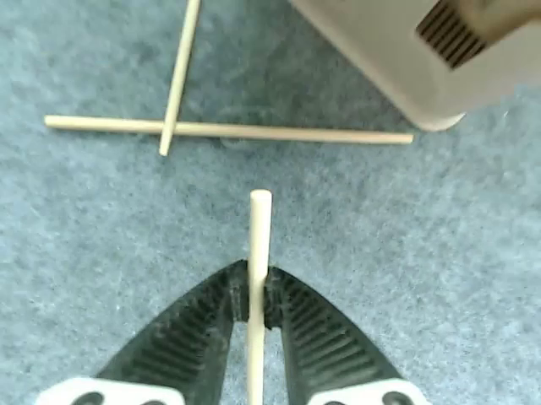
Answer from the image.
Checking: how far is the held chopstick at [259, 228] from my camera right now? (Unit: inches)
roughly 4.5in
Please compare point [188, 57] and point [500, 24] and say which is nearer to the camera.
point [500, 24]
What is the distance between the camera and the basket at [380, 51]? (Unit: inches)
roughly 7.2in
How much distance lies between point [188, 57] and the held chopstick at [259, 228], point to point? (Unit: inches)
roughly 5.1in
Judging by depth only, is point [455, 260] nearer to the viewer than point [259, 283]?
no
Could you estimate how far point [223, 151] is from the camera? (Unit: inches)
roughly 8.3in
